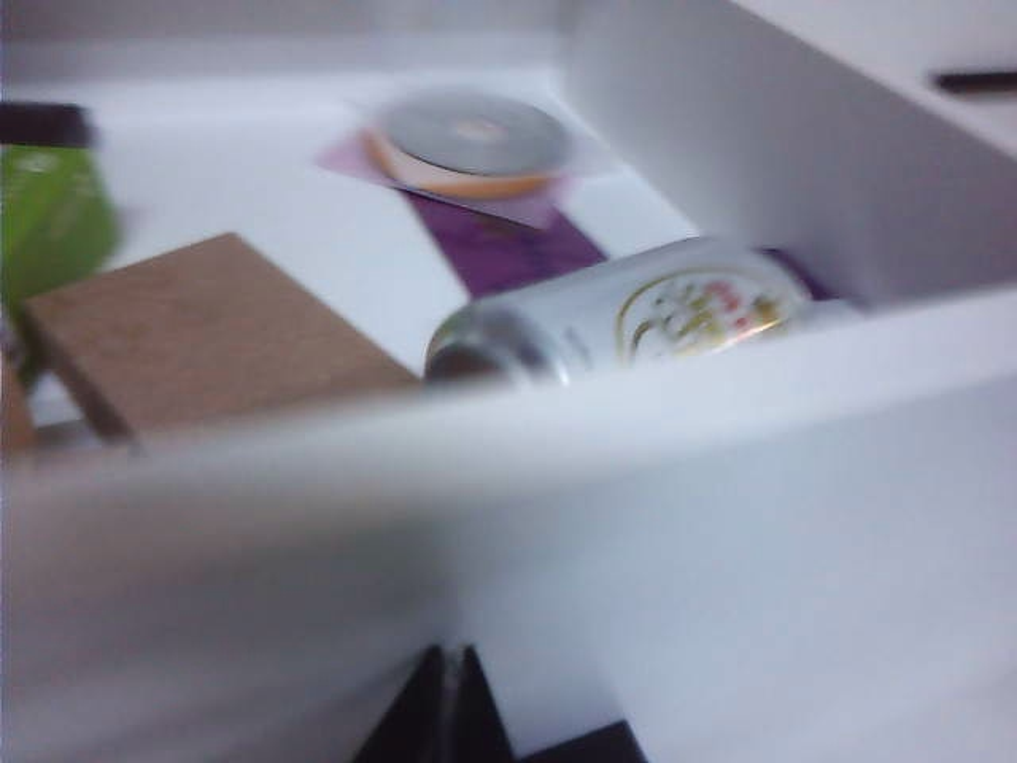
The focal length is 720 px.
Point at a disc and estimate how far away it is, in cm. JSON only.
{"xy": [474, 134], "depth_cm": 44.4}
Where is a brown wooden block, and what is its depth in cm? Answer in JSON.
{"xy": [196, 334], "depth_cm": 24.8}
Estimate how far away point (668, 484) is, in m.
0.099
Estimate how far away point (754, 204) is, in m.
0.363
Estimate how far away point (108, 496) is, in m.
0.083
